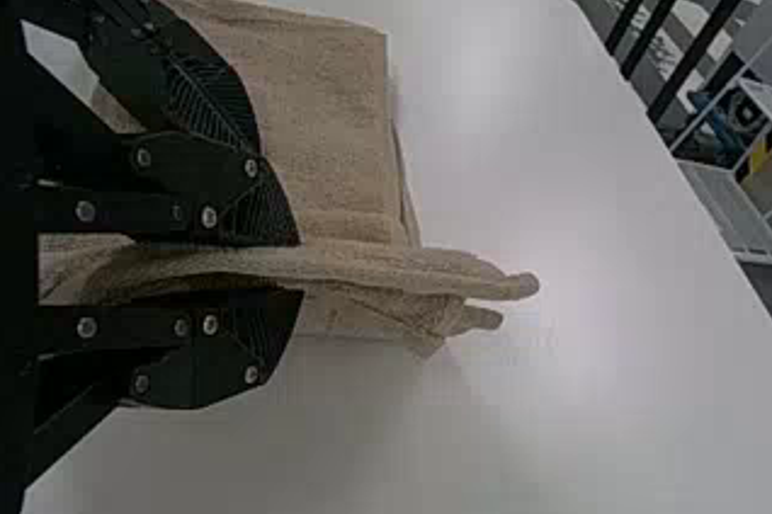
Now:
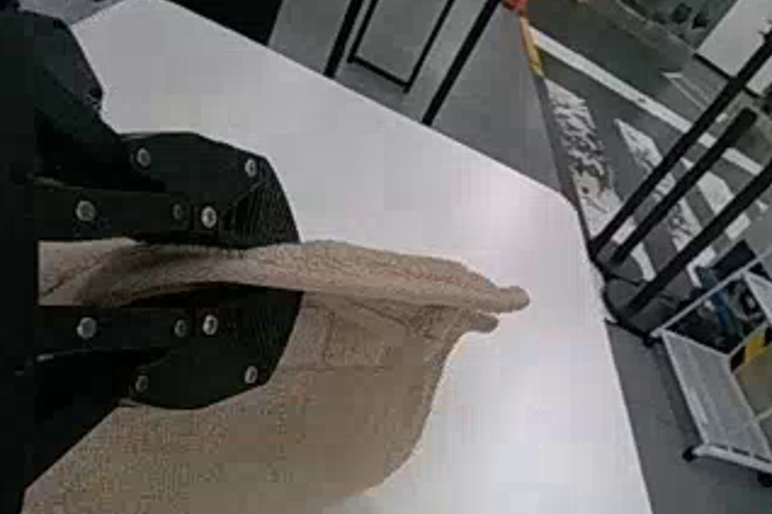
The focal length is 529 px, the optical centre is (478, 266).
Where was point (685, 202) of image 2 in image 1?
[664, 33]
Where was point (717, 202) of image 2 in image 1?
[695, 26]
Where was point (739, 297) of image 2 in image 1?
[735, 110]
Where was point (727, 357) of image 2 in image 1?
[731, 172]
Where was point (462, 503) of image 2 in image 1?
[552, 215]
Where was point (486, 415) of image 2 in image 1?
[550, 157]
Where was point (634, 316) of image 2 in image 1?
hidden
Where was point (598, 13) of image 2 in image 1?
out of view
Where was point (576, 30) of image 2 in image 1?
out of view
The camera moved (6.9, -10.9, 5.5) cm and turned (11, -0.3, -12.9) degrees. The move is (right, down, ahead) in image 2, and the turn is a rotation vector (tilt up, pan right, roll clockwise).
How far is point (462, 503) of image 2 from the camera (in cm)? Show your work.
Same point in image 1: (552, 215)
Lens distortion: small
With the camera's turn undone = (552, 215) rotated by (-11, 0.3, 12.9) degrees = (553, 334)
Disparity in y = 334 − 503 = -169 px
Pixels from centre = 334 − 266 = 68 px
Depth = (focal length × move down − pixels from centre × move ahead) ÷ disparity = (529 × (-10.9) − 68 × 5.5) ÷ (-169) = (-5766.1 − 374) ÷ (-169) = -6140.1 ÷ (-169) = 36.3 cm
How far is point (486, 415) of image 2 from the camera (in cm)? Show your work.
Same point in image 1: (550, 157)
Lens distortion: small
With the camera's turn undone = (550, 157) rotated by (-11, 0.3, 12.9) degrees = (562, 278)
Disparity in y = 278 − 415 = -137 px
Pixels from centre = 278 − 266 = 12 px
Depth = (focal length × move down − pixels from centre × move ahead) ÷ disparity = (529 × (-10.9) − 12 × 5.5) ÷ (-137) = (-5766.1 − 66) ÷ (-137) = -5832.1 ÷ (-137) = 42.6 cm
